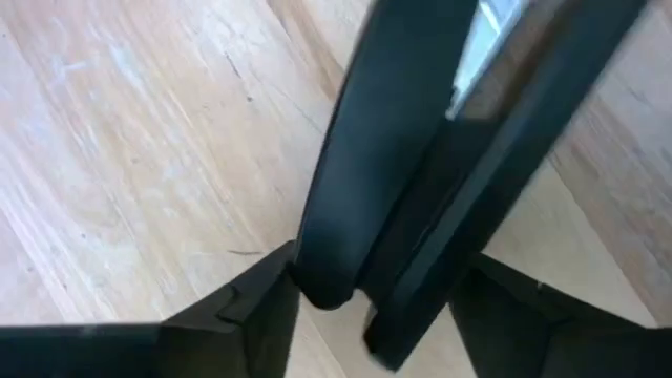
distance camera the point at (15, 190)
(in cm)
13.8 cm
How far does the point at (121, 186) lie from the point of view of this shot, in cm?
12.9 cm
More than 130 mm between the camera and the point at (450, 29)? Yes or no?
no
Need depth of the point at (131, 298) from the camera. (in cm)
13.1 cm
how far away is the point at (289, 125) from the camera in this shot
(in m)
0.116 m
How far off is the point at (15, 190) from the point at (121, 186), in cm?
5.0 cm
